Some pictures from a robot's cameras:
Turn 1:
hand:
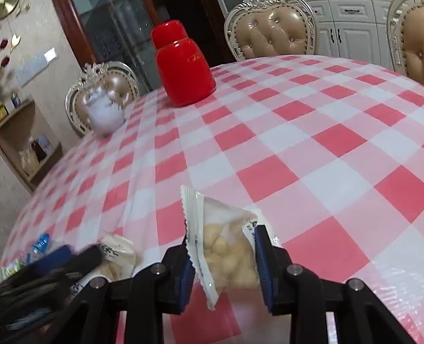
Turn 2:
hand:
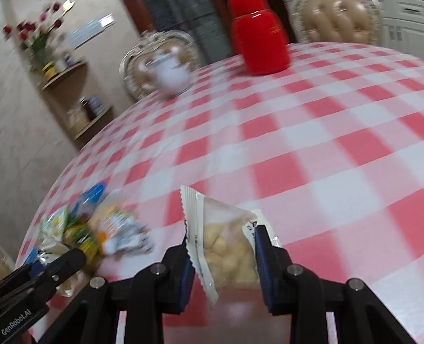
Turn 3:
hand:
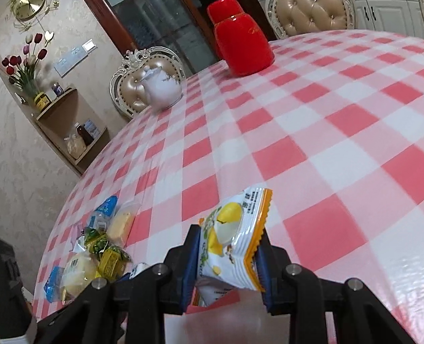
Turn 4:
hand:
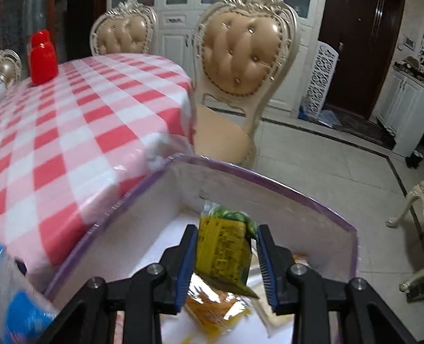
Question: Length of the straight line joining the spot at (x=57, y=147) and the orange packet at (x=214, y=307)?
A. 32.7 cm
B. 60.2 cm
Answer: A

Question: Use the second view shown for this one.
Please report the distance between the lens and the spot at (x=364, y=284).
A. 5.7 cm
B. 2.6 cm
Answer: A

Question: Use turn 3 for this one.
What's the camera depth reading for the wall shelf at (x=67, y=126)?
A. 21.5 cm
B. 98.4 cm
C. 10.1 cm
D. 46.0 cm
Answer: B

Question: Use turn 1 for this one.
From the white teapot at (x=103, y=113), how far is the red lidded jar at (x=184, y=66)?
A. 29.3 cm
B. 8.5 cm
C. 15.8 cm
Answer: A

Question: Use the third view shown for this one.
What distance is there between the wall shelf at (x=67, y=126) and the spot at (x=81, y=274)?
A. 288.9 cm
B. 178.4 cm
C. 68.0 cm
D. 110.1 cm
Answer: D

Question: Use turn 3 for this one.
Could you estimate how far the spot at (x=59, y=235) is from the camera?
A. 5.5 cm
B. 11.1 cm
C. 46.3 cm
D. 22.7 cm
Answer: C

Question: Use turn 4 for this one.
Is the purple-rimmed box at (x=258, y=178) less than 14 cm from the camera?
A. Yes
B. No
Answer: B

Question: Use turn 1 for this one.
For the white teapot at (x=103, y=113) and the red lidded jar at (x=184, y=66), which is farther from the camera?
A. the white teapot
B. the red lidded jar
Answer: A

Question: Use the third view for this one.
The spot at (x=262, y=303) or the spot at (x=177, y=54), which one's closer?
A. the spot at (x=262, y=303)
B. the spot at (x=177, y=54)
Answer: A

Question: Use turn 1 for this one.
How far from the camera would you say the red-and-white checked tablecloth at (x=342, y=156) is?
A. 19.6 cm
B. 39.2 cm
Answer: A

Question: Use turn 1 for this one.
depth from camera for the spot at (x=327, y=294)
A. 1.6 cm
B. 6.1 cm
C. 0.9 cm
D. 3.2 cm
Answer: B

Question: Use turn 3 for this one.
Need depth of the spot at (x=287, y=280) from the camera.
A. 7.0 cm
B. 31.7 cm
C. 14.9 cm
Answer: A

